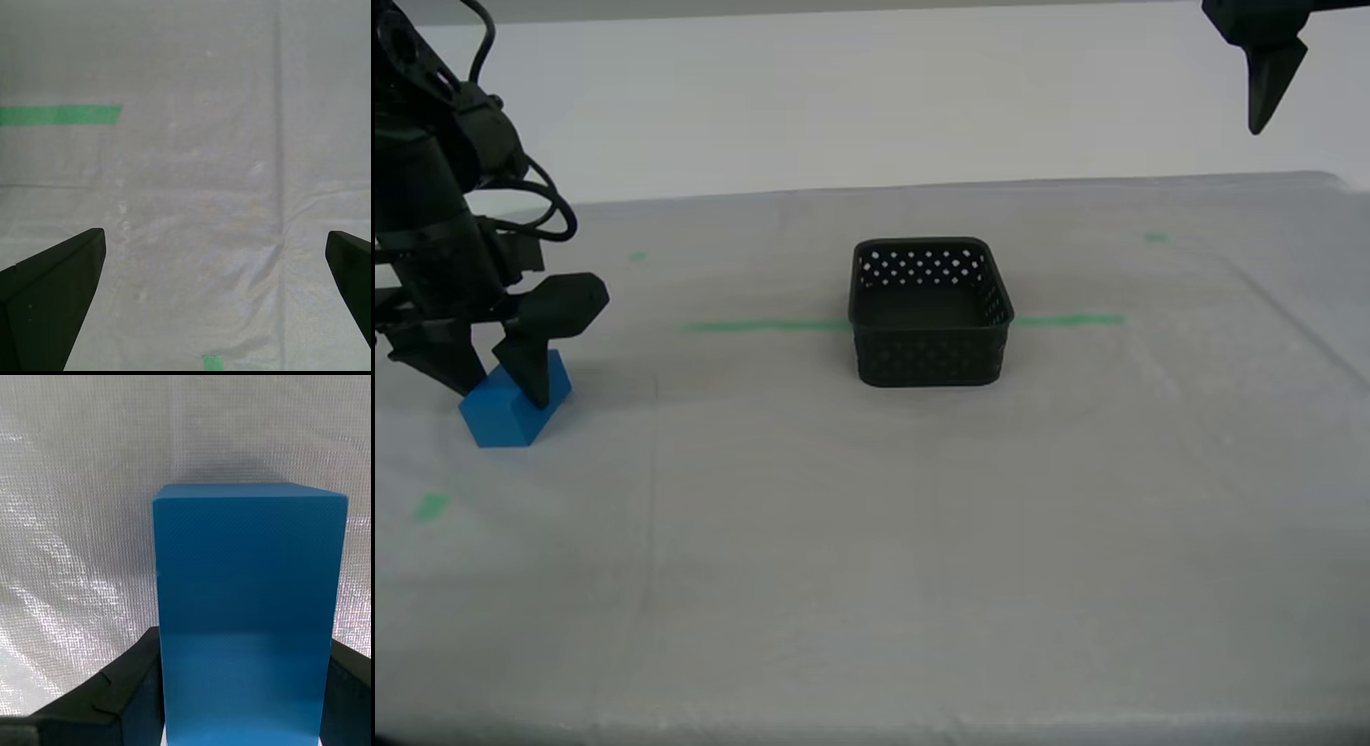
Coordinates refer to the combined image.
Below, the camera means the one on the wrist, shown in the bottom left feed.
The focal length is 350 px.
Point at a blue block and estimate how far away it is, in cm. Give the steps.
Position in the image: (247, 636)
Endpoints: (160, 639), (331, 638)
Size in pixels = √((331 − 160)² + (639 − 638)²) = 171 px
Physical size ≈ 3.8 cm
Depth = focal length × physical size / size in pixels = 350 × 3.8 / 171 = 7.8 cm
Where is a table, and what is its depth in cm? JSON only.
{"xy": [16, 502], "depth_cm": 10.9}
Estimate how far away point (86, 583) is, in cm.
11.9
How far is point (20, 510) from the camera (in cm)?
11.0
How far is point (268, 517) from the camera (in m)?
0.07
